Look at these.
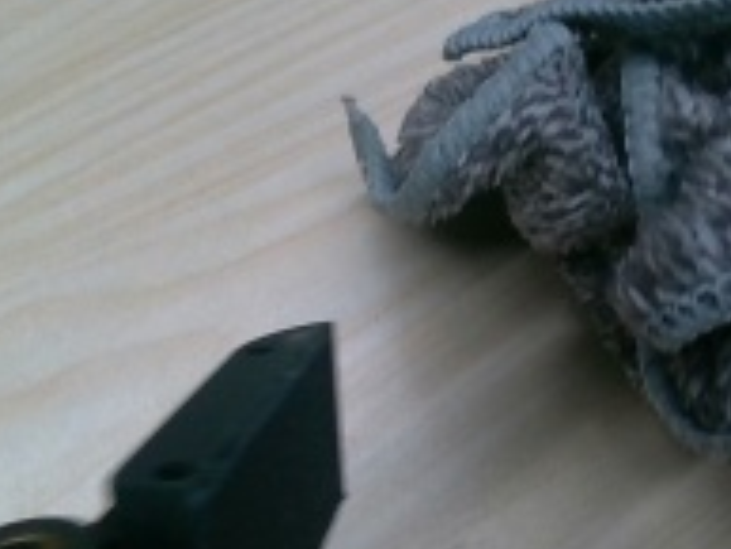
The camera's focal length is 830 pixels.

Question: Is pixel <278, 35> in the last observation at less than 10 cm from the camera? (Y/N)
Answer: N

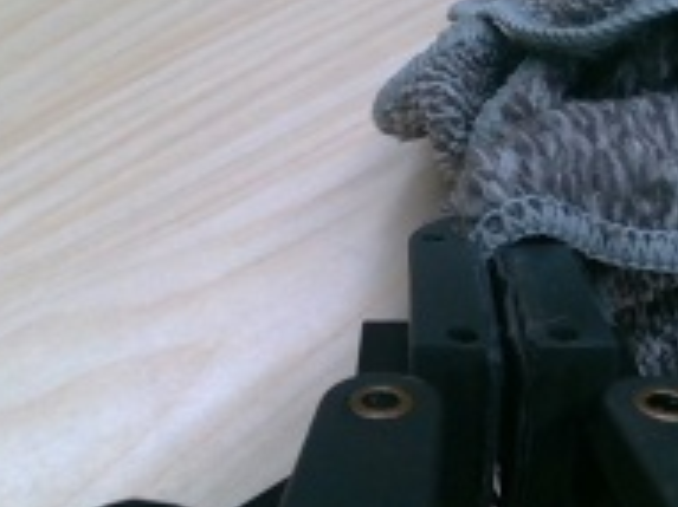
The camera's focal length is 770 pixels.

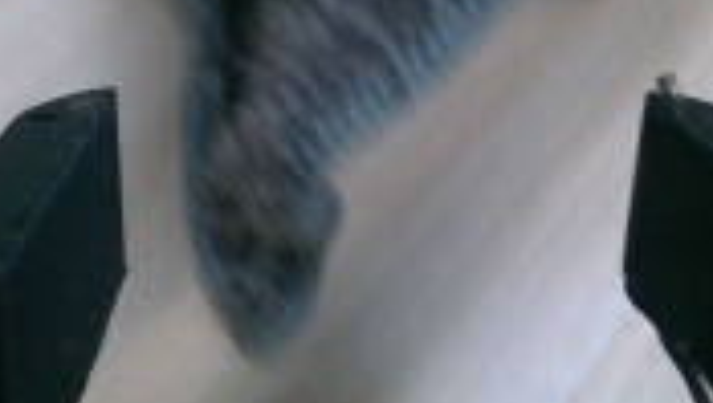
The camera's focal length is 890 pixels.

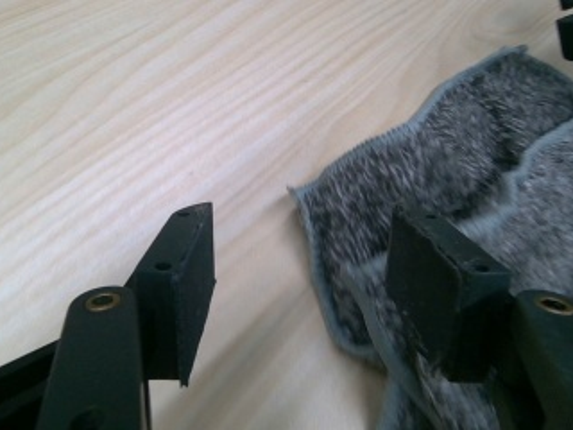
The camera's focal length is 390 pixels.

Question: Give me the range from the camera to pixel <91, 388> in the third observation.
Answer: 13.6 cm

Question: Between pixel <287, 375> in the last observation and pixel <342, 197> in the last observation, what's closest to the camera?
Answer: Pixel <287, 375> in the last observation

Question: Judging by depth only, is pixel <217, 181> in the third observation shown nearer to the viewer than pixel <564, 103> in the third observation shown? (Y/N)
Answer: Y

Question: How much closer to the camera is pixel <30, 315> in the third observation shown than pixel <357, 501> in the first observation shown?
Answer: 6.9 cm

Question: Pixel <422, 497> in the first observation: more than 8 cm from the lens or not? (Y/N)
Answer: Y

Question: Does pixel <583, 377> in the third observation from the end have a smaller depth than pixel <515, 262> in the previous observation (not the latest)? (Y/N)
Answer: Y

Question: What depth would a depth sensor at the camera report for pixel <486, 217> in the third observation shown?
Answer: 16.5 cm

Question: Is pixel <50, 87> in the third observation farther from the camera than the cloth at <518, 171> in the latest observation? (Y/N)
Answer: N

